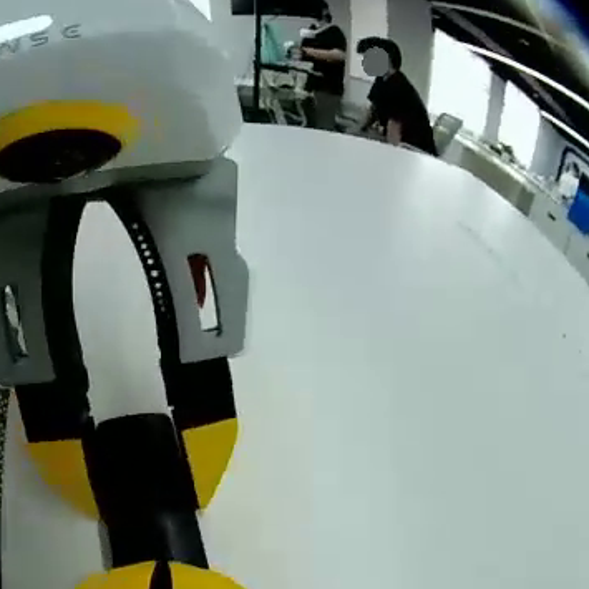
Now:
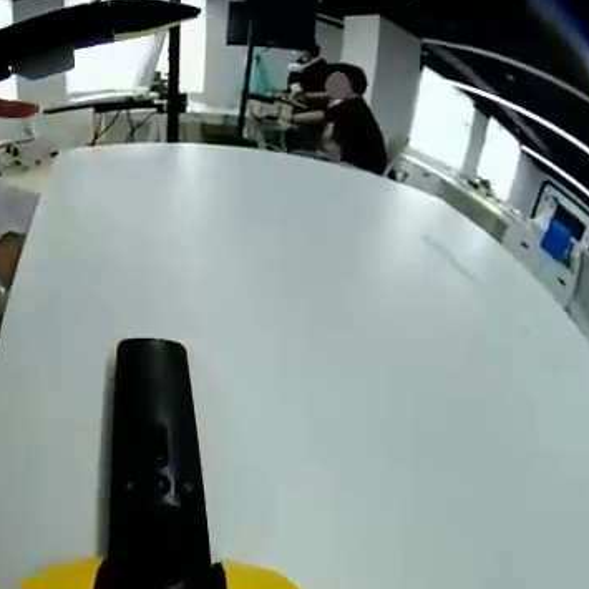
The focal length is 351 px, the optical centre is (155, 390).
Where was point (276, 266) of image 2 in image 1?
[299, 268]
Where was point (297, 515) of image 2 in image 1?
[309, 570]
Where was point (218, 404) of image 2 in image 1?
[233, 448]
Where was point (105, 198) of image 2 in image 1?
hidden
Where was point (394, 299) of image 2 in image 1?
[426, 301]
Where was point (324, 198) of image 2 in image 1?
[348, 178]
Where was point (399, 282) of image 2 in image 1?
[431, 279]
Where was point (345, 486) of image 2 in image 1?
[361, 537]
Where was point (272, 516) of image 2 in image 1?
[283, 573]
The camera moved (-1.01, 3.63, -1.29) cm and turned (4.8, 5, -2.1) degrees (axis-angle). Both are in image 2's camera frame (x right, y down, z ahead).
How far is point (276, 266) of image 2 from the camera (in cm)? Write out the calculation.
In image 1: (299, 268)
Lens distortion: too large to triangulate
Depth by eye ≈ 27.4 cm
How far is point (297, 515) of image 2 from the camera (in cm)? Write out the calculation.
In image 1: (309, 570)
Lens distortion: too large to triangulate
Depth by eye ≈ 13.9 cm
